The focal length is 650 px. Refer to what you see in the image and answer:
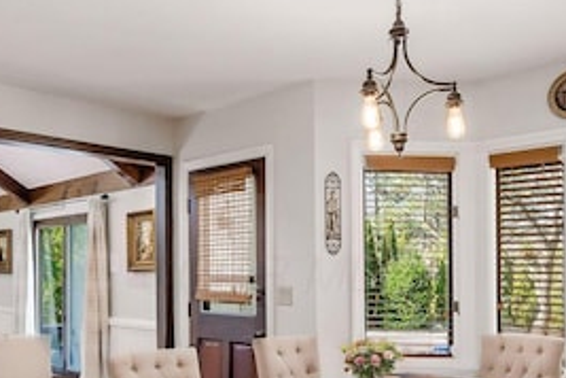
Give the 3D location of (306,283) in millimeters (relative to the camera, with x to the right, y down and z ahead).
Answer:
(150, 630, 4175)

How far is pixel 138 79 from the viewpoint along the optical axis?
13.9ft

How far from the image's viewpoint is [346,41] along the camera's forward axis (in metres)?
3.62

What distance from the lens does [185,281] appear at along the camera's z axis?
5.02 meters

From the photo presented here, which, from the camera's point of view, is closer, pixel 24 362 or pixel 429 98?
pixel 429 98

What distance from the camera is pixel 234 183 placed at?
473cm

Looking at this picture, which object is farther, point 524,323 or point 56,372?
point 56,372

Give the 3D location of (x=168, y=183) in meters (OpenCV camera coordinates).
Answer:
(-0.93, -0.02, 5.26)

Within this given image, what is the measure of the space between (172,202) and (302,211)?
141 centimetres

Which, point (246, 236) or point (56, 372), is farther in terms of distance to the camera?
point (56, 372)

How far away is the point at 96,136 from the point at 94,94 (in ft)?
1.12

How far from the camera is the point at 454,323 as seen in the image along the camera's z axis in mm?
4112

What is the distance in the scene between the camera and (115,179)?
22.0 feet

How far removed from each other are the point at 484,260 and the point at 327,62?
1.58 meters

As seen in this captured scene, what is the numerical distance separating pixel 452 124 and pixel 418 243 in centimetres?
176

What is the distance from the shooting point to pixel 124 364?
8.84 feet

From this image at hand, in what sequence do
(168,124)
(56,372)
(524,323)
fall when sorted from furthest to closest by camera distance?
(56,372)
(168,124)
(524,323)

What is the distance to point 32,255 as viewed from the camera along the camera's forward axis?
8.27 metres

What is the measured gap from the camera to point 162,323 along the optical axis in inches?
200

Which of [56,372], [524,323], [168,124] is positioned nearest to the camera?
[524,323]

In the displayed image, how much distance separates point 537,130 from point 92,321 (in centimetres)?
488

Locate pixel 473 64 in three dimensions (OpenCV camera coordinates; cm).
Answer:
(113, -71, 399)

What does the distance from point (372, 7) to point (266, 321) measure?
220cm
